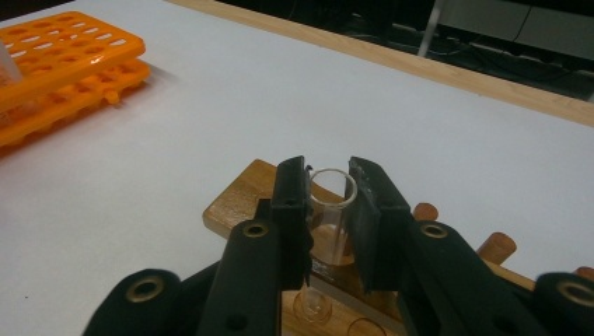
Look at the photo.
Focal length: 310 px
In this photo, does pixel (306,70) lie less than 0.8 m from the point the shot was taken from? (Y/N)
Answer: Y
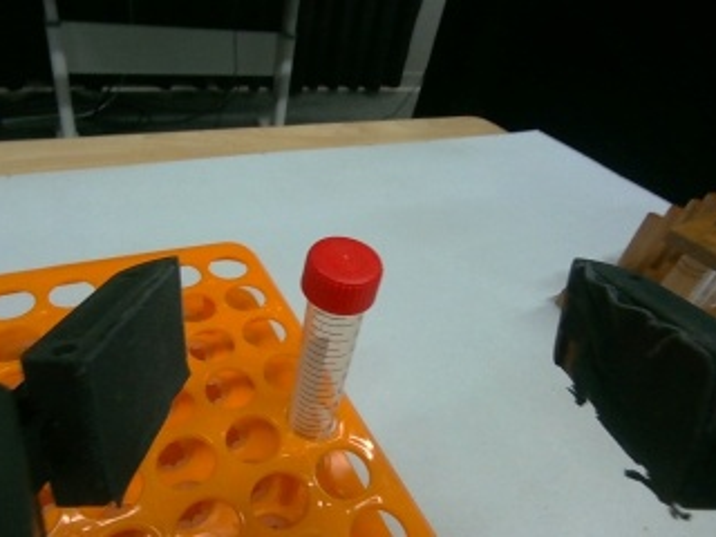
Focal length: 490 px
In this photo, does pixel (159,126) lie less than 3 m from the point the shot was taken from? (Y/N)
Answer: Y
